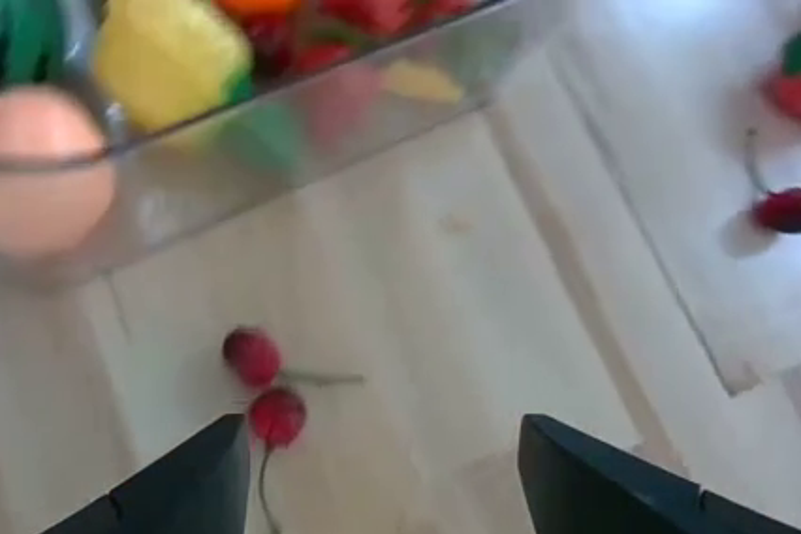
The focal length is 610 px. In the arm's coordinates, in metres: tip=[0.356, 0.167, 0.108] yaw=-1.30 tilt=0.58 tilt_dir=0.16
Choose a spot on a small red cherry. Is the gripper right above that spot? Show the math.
Small red cherry: pixel (786, 213)
Spot straight below the gripper: (349, 454)
Gap right in the picture: about 0.183 m
Gap up in the picture: about 0.099 m
Picture right, in the arm's axes = (cos(yaw), sin(yaw)) = (cos(-1.30), sin(-1.30)) = (0.267, -0.964)
Picture up, in the arm's axes = (-sin(yaw), cos(yaw)) = (0.964, 0.267)
Move = gap right * picture right + gap up * picture up = 0.183 * (0.267, -0.964) + 0.099 * (0.964, 0.267) = (0.144, -0.150) m
Target = tip + move = (0.356, 0.167) + (0.144, -0.150) = (0.500, 0.017) m
Length of the move = sqrt(0.144^2 + (-0.150)^2) = 0.208 m
Lined up (within 0.02 m)? 0.208 >= 0.02, so no
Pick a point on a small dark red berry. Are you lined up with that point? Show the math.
Small dark red berry: pixel (247, 348)
Spot straight below the gripper: (349, 454)
Gap right in the picture: about -0.037 m
Gap up in the picture: about 0.035 m
Picture right, in the arm's axes = (cos(yaw), sin(yaw)) = (cos(-1.30), sin(-1.30)) = (0.267, -0.964)
Picture up, in the arm's axes = (-sin(yaw), cos(yaw)) = (0.964, 0.267)
Move = gap right * picture right + gap up * picture up = -0.037 * (0.267, -0.964) + 0.035 * (0.964, 0.267) = (0.024, 0.045) m
Target = tip + move = (0.356, 0.167) + (0.024, 0.045) = (0.380, 0.212) m
Length of the move = sqrt(0.024^2 + 0.045^2) = 0.051 m
Lined up (within 0.02 m)? 0.051 >= 0.02, so no
